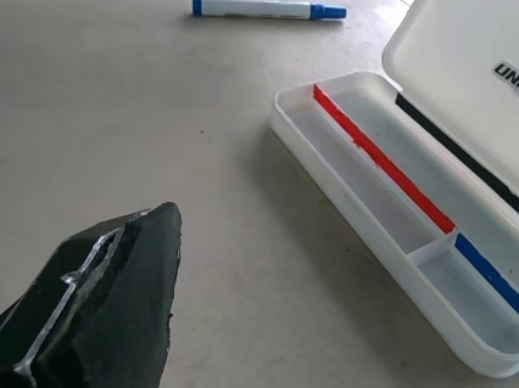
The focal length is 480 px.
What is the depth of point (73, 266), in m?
0.068
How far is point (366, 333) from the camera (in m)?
0.202
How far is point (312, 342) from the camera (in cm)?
19.7
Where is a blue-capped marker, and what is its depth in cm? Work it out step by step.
Pixel: (204, 6)
Opposite edges: (192, 6), (346, 12)
Size in pixels = √((346 − 192)² + (12 − 6)²) = 154 px
Physical size ≈ 12.5 cm
Depth = focal length × physical size ÷ size in pixels = 480 × 12.5 ÷ 154 = 39.0 cm
